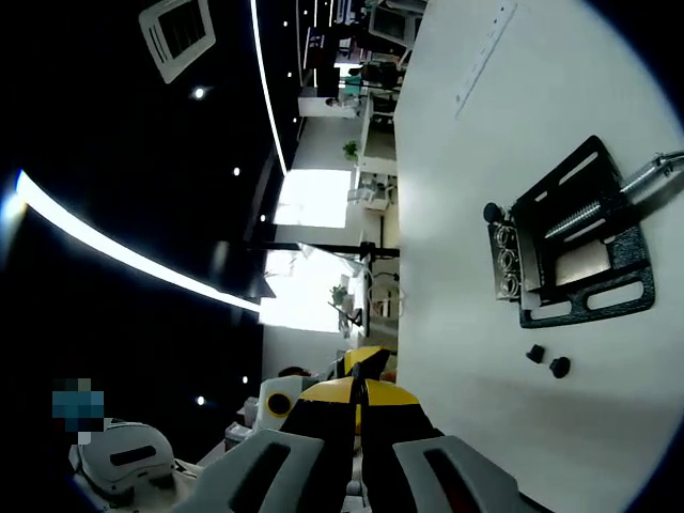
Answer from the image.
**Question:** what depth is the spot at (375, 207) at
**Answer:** Close to 432 centimetres.

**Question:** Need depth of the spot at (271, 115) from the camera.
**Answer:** Close to 352 centimetres.

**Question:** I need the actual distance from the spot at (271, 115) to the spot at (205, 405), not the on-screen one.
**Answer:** They're about 536 centimetres apart.

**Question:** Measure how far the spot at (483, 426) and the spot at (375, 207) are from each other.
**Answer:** Close to 437 centimetres.

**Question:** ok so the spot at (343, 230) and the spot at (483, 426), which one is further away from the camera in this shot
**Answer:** The spot at (343, 230) sits farther back.

